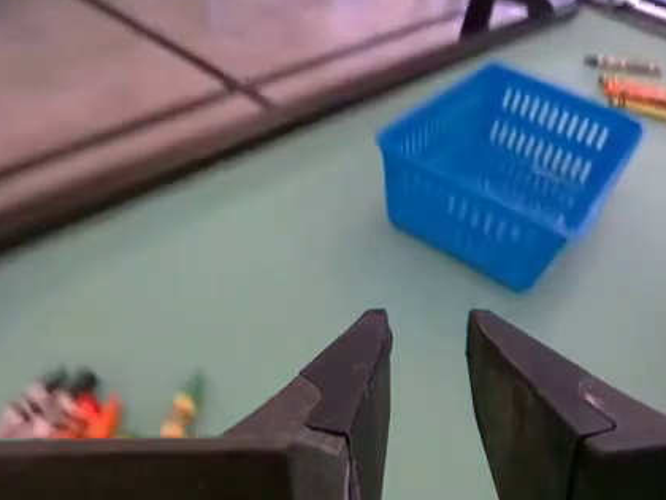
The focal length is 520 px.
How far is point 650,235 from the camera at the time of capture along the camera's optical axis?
32.6cm

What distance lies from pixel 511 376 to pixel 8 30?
8.685ft

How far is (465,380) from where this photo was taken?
0.770 feet

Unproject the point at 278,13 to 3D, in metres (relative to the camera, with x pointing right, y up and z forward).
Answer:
(-0.274, 1.204, 2.634)

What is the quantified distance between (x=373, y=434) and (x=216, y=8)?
9.377ft

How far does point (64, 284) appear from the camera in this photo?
256mm

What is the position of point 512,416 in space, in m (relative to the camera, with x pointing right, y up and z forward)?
(0.028, -0.026, 0.077)

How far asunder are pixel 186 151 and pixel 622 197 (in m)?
0.302

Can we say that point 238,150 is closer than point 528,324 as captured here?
No

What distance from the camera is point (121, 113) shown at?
5.997ft

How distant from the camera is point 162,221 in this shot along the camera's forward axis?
0.295 meters

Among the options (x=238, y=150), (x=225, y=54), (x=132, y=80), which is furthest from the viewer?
(x=225, y=54)

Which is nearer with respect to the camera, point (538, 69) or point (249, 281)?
point (249, 281)

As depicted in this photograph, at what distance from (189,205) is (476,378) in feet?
0.795

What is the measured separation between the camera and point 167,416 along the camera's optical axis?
0.212 metres

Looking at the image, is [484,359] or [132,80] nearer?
[484,359]

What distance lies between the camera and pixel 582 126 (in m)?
0.330

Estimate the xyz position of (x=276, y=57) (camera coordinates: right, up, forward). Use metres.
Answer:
(-0.242, 0.841, 2.273)

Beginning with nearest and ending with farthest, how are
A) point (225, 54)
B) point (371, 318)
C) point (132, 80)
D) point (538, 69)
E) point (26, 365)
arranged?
point (371, 318)
point (26, 365)
point (538, 69)
point (132, 80)
point (225, 54)

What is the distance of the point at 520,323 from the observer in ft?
0.859

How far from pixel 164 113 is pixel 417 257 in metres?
1.755

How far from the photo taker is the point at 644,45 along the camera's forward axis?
0.585 metres

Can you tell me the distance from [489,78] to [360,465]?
1.109 ft
